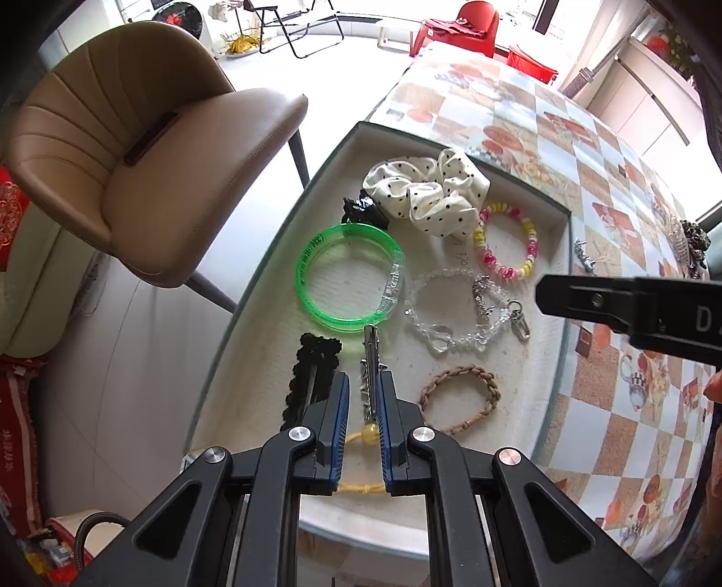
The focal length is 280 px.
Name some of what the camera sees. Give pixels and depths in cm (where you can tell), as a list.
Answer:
- tan padded chair [135, 149]
- stiff metal hair clip [370, 361]: 17.6 cm
- floor [135, 361]: 72.4 cm
- red plastic chair [469, 20]

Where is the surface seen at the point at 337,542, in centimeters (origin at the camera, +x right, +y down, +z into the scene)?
(-1.9, 16.9, 14.8)

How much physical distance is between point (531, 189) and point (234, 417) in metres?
0.302

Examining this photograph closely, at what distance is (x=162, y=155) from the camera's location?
402 millimetres

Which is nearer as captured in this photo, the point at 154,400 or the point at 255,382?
the point at 255,382

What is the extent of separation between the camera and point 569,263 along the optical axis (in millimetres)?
181

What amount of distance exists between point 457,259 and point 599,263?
0.185m

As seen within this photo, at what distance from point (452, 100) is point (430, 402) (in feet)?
1.177

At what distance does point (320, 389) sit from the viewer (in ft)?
0.569

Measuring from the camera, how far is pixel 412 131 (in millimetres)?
253

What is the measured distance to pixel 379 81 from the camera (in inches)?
44.16

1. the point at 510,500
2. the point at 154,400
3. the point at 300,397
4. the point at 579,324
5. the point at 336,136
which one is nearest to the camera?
the point at 510,500

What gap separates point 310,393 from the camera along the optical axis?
0.173 meters

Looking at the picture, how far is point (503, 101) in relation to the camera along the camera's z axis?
28.4 cm

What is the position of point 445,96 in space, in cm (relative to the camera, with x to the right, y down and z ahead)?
(10.7, -27.9, 27.7)

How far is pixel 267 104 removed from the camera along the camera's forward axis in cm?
43.9

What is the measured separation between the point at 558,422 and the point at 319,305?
21.9cm
